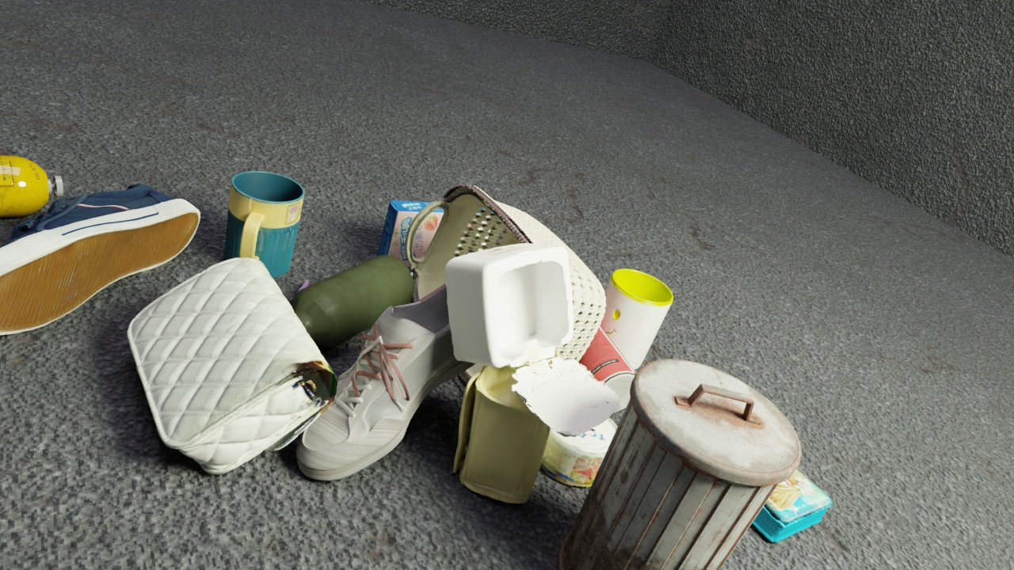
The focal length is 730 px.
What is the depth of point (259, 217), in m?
0.816
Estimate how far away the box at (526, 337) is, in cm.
63.4
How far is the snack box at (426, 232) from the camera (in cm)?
100.9
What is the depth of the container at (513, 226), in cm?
83.9
